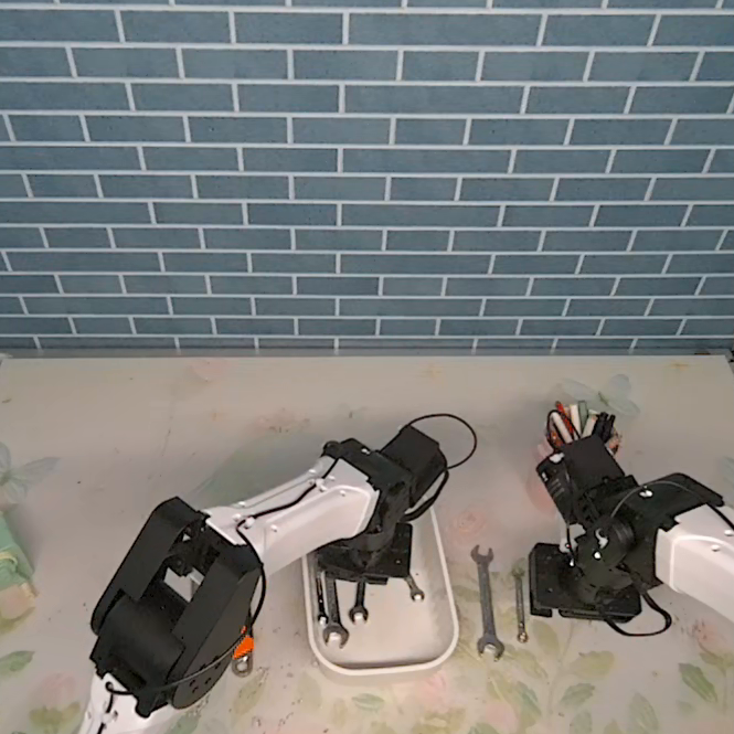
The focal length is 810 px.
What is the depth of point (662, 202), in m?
1.066
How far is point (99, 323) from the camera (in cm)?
122.6
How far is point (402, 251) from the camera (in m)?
1.122
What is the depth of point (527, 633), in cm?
94.6
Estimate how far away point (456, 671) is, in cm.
92.1
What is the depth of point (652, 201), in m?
1.065
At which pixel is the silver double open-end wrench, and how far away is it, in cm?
(488, 642), 93.6 cm
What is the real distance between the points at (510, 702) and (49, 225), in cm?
84.0
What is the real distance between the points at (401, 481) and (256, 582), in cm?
22.5
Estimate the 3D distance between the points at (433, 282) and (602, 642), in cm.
53.6
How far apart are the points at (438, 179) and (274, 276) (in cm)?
27.2
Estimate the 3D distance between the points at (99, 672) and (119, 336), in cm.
73.8
